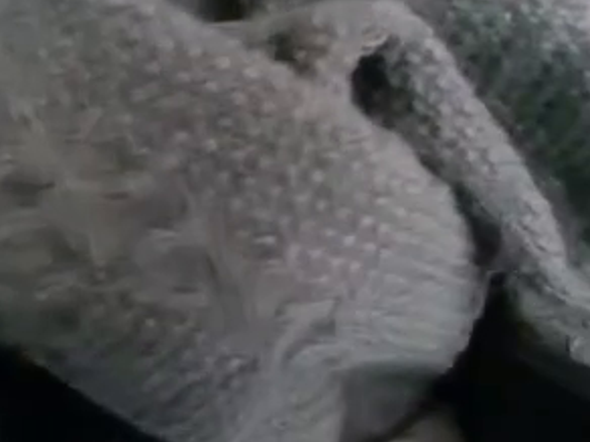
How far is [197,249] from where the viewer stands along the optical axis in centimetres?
6.9

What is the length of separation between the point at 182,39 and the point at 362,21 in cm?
2.1

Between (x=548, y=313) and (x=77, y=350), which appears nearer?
(x=77, y=350)

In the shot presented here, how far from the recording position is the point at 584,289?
8.9 centimetres

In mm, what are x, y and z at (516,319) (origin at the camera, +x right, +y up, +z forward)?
(28, -13, 90)

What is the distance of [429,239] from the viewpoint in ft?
0.261

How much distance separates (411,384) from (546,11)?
50 millimetres

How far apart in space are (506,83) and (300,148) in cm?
3.5

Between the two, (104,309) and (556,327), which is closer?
(104,309)

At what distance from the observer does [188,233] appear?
2.71 inches

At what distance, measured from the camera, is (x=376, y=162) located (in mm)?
75

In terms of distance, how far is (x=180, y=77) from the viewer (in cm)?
6.9

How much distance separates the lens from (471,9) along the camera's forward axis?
89 millimetres

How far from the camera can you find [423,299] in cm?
8.1

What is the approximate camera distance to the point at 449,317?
0.278ft

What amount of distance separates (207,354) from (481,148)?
0.135ft

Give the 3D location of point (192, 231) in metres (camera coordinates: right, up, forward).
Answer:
(-0.011, -0.001, 0.069)

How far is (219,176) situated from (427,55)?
0.030 meters

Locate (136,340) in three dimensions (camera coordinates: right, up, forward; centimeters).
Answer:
(-1.7, -1.3, 6.9)
